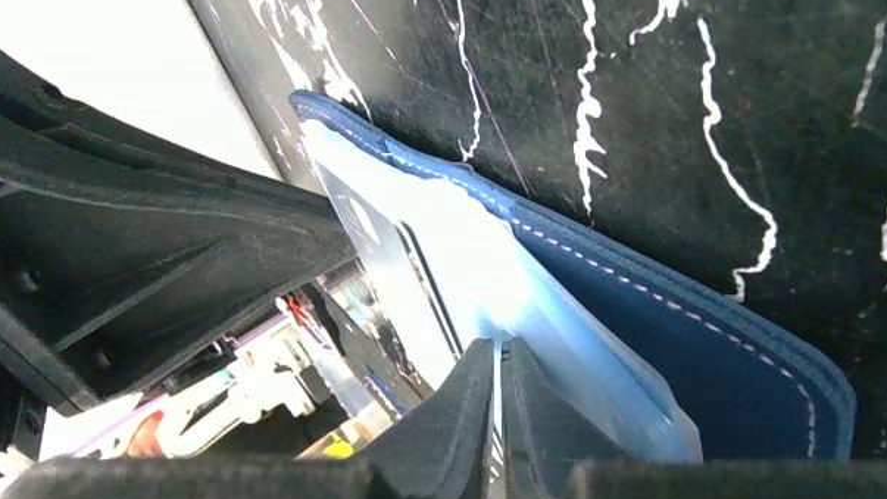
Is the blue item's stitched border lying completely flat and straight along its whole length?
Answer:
No, the border bends and curves.
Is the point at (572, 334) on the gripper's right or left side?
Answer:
right
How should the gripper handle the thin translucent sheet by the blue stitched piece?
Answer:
Pinch its edge gently, avoid creasing
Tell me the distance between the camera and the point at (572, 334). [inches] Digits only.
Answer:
4
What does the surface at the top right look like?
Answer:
It's a dark, scuffed surface with squiggly white marks and scratches.
